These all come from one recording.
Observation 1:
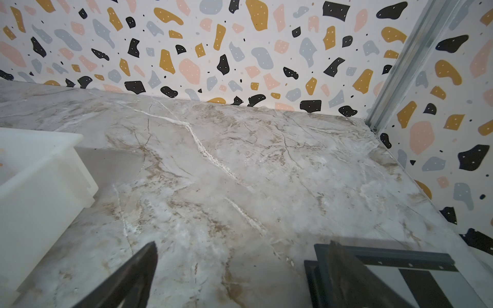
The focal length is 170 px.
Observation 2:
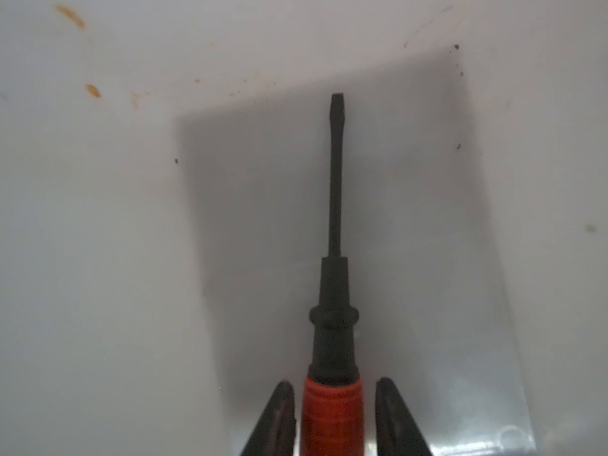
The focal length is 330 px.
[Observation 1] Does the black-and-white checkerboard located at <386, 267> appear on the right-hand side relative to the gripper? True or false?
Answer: True.
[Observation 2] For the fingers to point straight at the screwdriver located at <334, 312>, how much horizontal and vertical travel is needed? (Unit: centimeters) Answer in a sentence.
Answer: Shift 0.1 cm right and 2.1 cm up.
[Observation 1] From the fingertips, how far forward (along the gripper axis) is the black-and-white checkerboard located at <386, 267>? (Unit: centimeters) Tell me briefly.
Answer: About 2.8 cm.
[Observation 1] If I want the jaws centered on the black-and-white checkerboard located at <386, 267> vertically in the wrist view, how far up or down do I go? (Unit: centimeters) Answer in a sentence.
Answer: I'd say 6.2 cm down.
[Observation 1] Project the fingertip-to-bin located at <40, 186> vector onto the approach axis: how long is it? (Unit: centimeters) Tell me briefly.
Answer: About 6.9 cm along the axis.
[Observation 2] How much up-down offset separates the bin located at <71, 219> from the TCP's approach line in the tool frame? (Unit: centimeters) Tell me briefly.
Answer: About 3.2 cm up.
